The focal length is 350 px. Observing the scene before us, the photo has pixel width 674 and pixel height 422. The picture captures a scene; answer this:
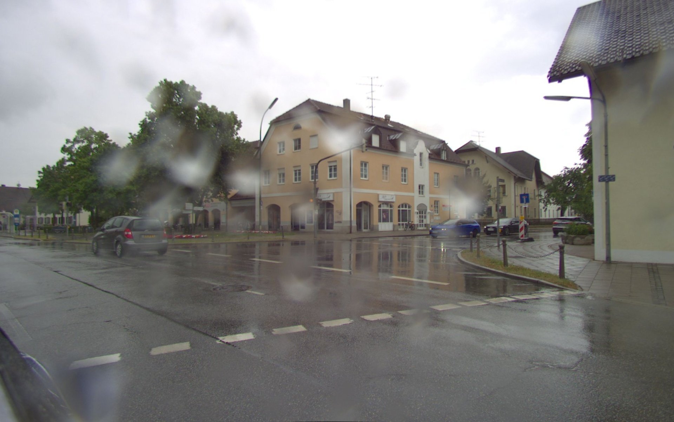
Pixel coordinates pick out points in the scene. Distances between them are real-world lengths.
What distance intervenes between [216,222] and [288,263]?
16733mm

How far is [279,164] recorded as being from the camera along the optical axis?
3680cm

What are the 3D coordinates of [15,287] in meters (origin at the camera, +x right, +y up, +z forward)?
(-6.60, -1.58, 7.31)

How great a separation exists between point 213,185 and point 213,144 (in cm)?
401

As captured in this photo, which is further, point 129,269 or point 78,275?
point 129,269

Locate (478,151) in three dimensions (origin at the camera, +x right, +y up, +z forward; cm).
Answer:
(2410, 930, 5734)

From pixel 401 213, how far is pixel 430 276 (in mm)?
7762

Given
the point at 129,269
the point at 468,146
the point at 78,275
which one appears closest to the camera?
the point at 78,275

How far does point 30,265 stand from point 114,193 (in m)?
33.5

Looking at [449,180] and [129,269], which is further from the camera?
[449,180]

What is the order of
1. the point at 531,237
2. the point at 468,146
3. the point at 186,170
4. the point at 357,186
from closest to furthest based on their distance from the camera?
the point at 531,237
the point at 186,170
the point at 357,186
the point at 468,146

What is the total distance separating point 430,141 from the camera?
4495 centimetres

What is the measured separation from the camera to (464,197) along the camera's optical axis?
147 feet

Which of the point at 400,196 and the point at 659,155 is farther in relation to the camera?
the point at 400,196

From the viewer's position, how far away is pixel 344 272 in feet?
103

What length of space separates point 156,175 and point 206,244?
8893 millimetres

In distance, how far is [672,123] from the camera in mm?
10356

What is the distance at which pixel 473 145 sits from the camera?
5848cm

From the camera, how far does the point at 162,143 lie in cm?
2866

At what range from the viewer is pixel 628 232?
10964 millimetres

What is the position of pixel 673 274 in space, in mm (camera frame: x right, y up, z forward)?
(10035, -1857, 10285)

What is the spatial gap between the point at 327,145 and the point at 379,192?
666cm

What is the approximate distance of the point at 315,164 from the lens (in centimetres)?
3378
